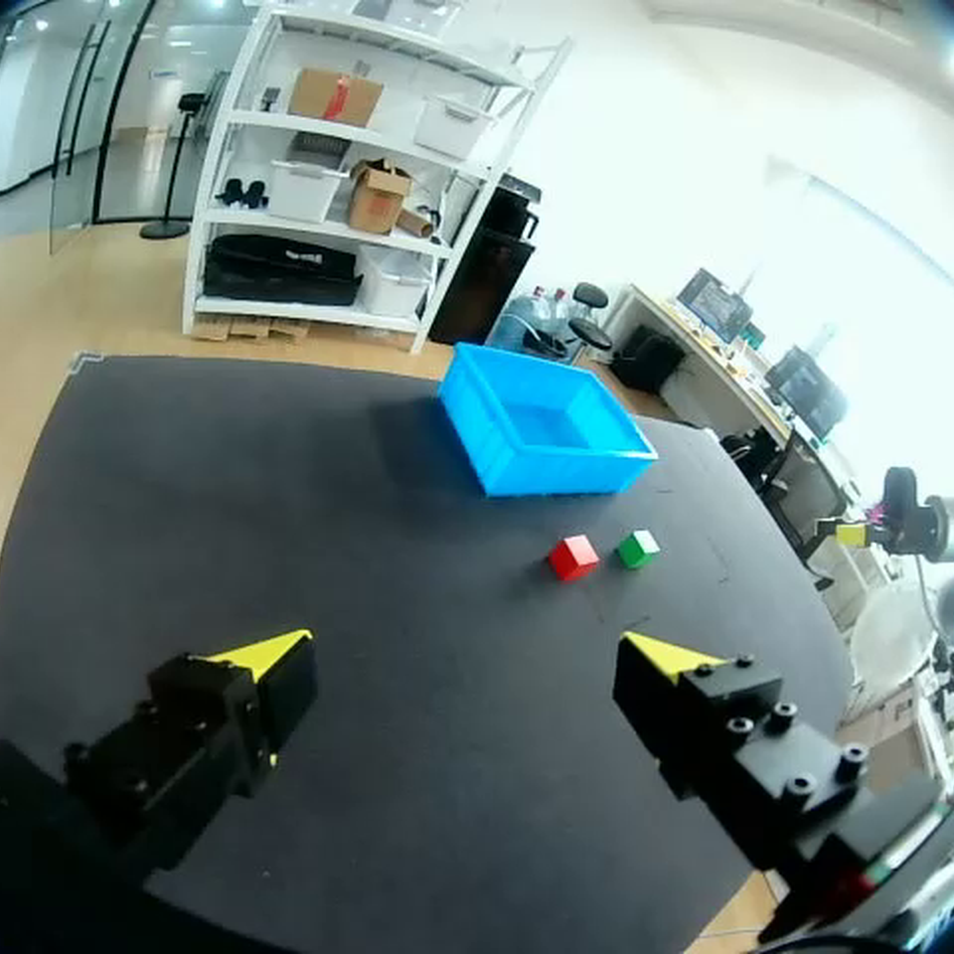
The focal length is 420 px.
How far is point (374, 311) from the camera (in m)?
1.76
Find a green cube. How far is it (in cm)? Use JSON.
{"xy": [638, 547], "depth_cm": 41.3}
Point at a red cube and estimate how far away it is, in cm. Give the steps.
Location: (569, 559)
Opposite edges: (550, 569), (593, 548)
Apparent size = sqrt((593 - 550)**2 + (569 - 548)**2) = 48 px
Actual size ~ 4.4 cm
Depth = focal length * actual size / apparent size = 420 * 4.4 / 48 = 38.5 cm
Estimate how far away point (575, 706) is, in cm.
28.7
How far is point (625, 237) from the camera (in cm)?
222.9
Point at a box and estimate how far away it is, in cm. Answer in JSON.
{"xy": [553, 474], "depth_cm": 41.4}
